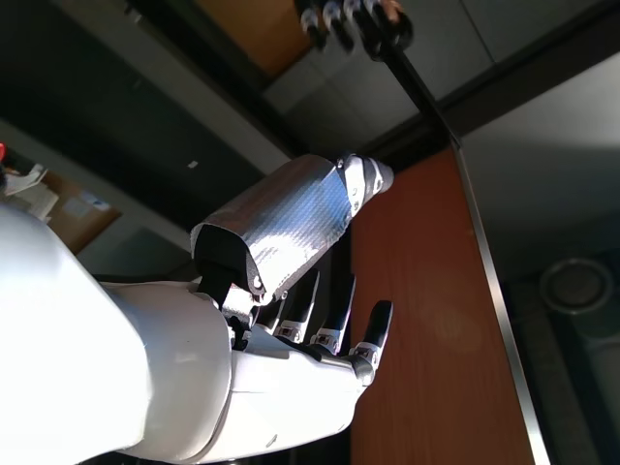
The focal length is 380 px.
Query: the depth at the spot at pixel (207,193)? No need to be exact. Tell me briefly.
Result: Close to 2.9m.
Query: What's the depth of the spot at pixel (433,156) in this frame? No need to be exact. Tell me briefly.
Result: About 0.8m.
Query: Compute the norm of the vector from the spot at pixel (207,193) to the spot at pixel (560,283). No need to be exact. Tell me briefly.
Result: My estimate is 2.5m.
Query: Estimate how far the spot at pixel (494,107) lies from the spot at pixel (433,156) in the physical scene. No need to be exact. Tell me briefly.
Result: ~1.5m
Query: Work out how far the spot at pixel (494,107) is from the camera's viewpoint. No need to be exact. Tell me briefly.
Result: It's about 2.0m away.
Query: depth check: the spot at pixel (120,128) beyond the spot at pixel (108,265)? Write 1 for yes and 0 for no.
Result: 0
